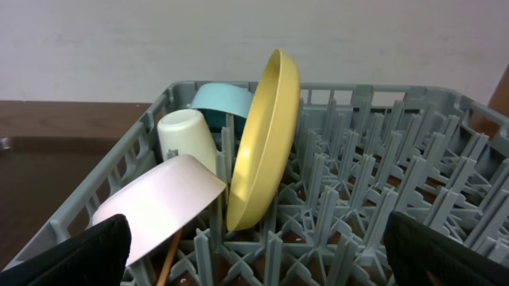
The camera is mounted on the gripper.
Prompt: How far in front of the tool tip does the thin wooden stick sit along the gripper's axis, ignoring sideways offset in inches?
Response: about 3.6 in

Prompt: Measure the gap from the fingertips to the yellow plate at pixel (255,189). [inches]
Response: about 3.6 in

Prompt: Left of the end effector or right of it, where's the thin wooden stick?
Response: left

